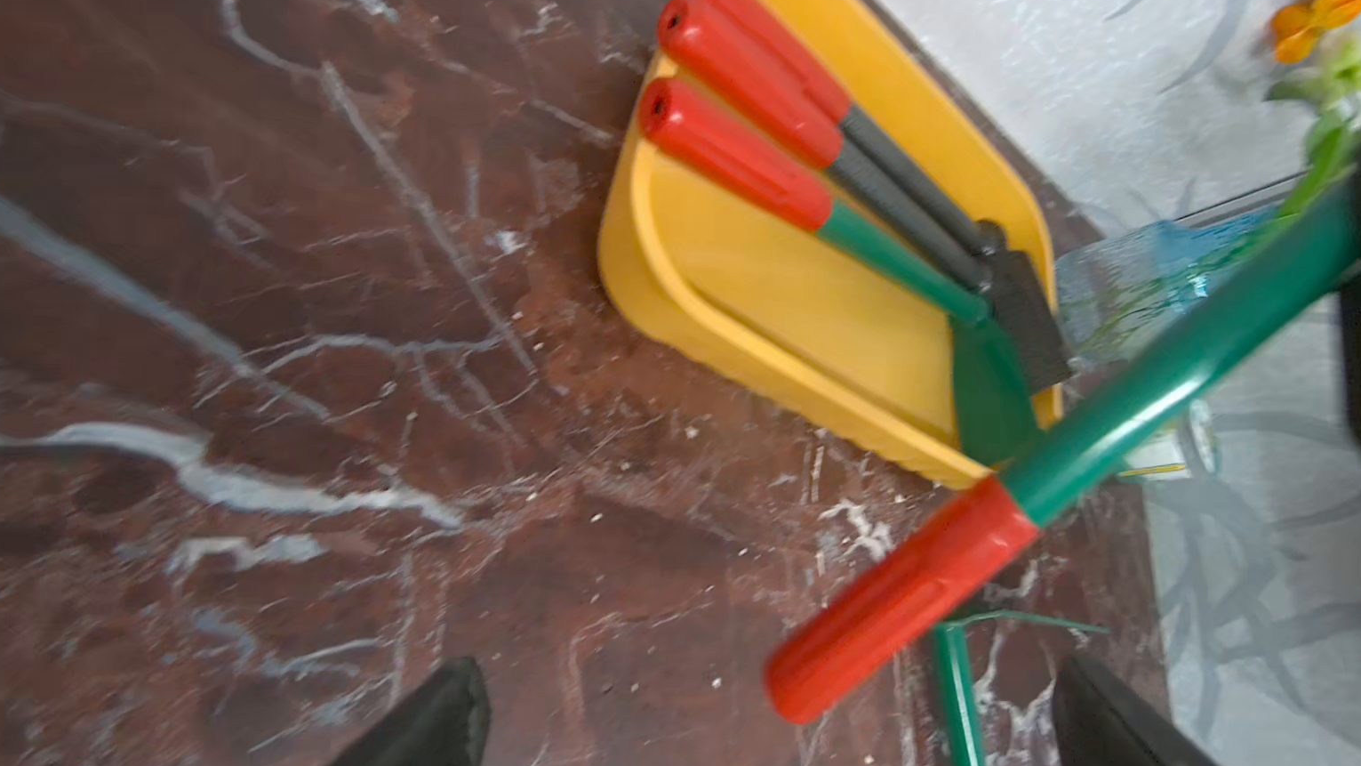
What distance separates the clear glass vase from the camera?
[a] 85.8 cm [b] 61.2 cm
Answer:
b
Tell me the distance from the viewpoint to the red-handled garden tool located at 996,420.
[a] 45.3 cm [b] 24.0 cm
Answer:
a
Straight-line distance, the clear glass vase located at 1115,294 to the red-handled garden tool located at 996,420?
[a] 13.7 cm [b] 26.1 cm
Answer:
b
